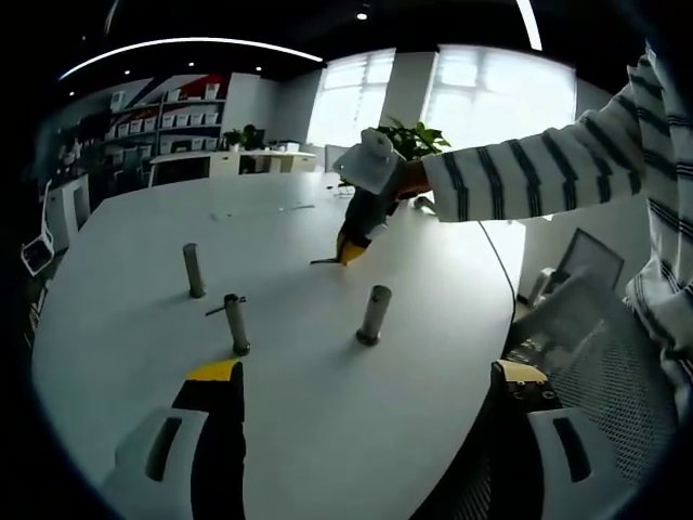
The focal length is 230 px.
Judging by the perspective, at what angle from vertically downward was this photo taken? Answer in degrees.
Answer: 62
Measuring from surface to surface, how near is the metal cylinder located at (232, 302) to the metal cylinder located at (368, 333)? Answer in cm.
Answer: 11.2
